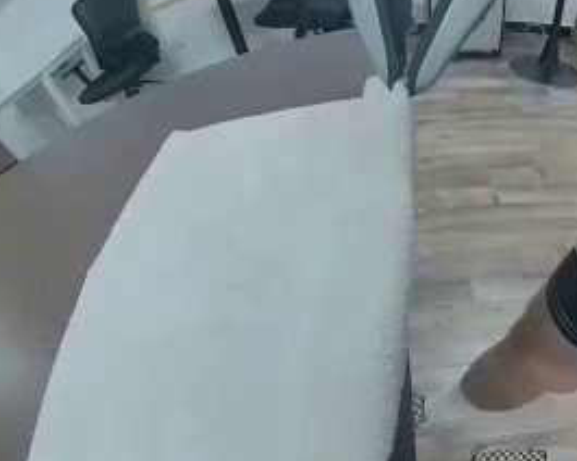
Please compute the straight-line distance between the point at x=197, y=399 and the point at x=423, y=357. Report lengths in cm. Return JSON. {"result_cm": 83.4}
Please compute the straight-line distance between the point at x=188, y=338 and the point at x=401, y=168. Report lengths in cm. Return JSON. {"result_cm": 15.1}
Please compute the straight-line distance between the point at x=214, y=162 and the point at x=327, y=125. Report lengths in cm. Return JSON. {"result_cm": 9.0}
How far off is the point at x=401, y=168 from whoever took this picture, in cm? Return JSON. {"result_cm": 18.9}
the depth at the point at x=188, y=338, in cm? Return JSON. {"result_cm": 16.5}
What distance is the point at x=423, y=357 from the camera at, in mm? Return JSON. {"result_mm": 810}
